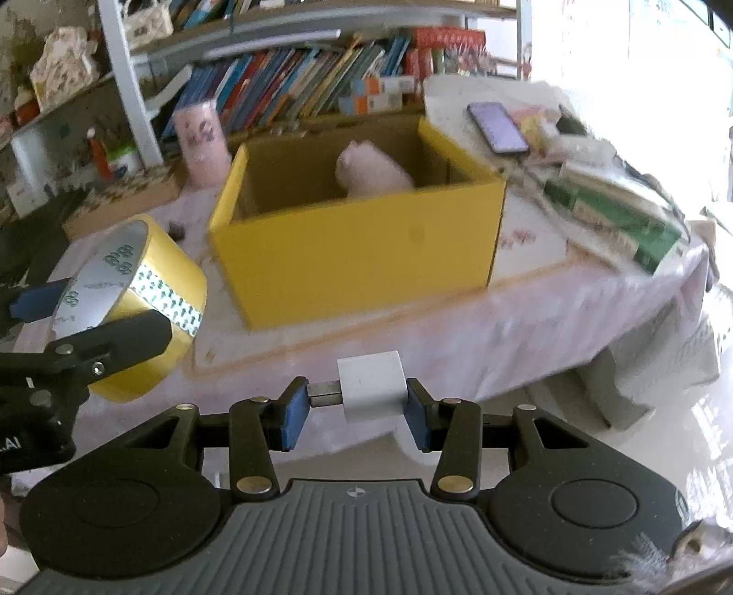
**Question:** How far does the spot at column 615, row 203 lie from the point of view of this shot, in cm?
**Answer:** Around 36.3 cm

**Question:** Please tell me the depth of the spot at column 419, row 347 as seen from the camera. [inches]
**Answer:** Around 11.6 in

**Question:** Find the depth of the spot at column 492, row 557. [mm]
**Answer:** Around 37 mm

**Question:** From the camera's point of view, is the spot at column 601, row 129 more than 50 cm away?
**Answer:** Yes

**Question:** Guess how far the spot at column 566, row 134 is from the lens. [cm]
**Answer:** Around 48.8 cm

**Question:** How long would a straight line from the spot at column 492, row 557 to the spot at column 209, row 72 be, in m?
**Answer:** Around 0.869 m

